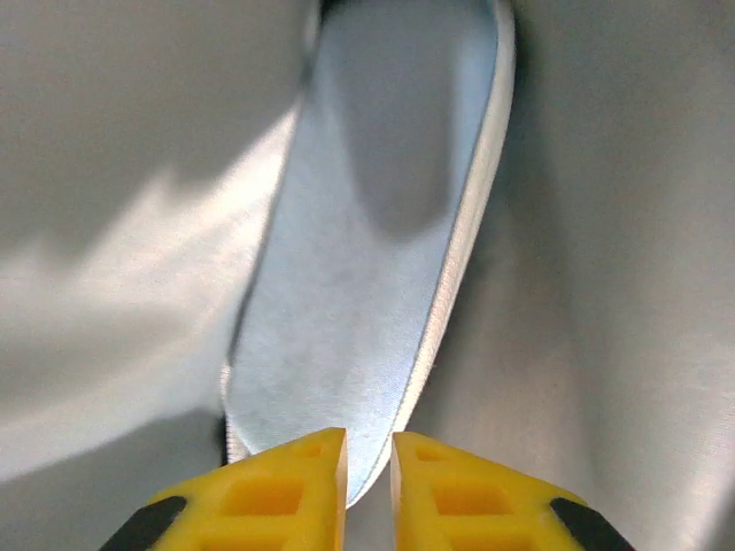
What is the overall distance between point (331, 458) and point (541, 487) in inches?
1.32

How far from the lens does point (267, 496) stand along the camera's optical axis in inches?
2.83

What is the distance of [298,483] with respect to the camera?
0.070 meters

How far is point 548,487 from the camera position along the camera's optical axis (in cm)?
6.7

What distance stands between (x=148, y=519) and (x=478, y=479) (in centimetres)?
4.7

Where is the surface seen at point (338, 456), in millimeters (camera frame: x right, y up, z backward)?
(-5, -30, -77)

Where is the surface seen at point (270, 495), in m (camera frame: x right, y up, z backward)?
(-0.015, -0.035, -0.072)

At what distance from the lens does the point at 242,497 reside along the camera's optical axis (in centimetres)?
7.0

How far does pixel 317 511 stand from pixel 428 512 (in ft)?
0.049

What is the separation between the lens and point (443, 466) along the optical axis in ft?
0.240

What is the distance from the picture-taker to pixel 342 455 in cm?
8.2

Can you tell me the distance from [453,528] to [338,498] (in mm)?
22

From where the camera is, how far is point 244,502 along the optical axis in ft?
0.232

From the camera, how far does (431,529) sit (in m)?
0.057

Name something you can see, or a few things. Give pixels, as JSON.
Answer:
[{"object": "pale sheet", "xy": [356, 287]}]
